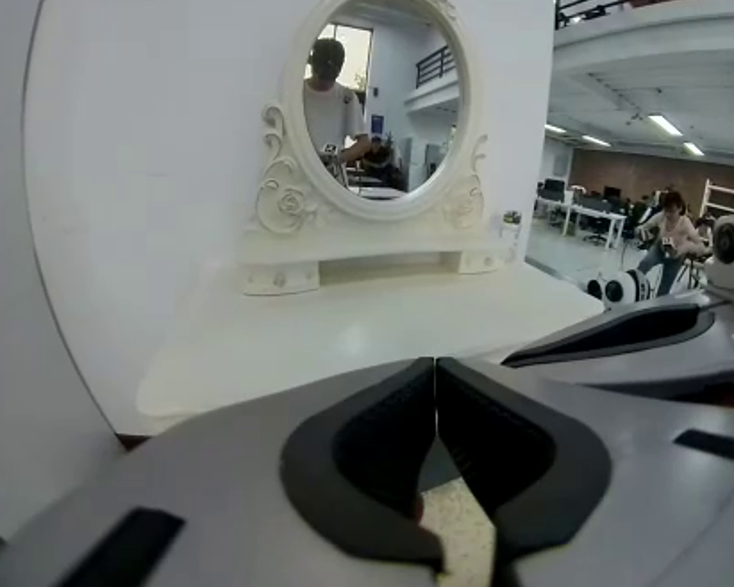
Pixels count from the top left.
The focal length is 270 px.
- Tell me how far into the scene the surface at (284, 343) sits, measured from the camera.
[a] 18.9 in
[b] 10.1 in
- a
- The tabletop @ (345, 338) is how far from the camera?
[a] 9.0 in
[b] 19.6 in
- b
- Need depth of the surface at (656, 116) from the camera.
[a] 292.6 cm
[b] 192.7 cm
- b
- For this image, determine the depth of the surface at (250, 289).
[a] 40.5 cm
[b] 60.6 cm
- b
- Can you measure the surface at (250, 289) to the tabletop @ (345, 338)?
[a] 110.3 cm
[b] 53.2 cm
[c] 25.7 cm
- c
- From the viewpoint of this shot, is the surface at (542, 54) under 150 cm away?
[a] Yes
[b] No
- a
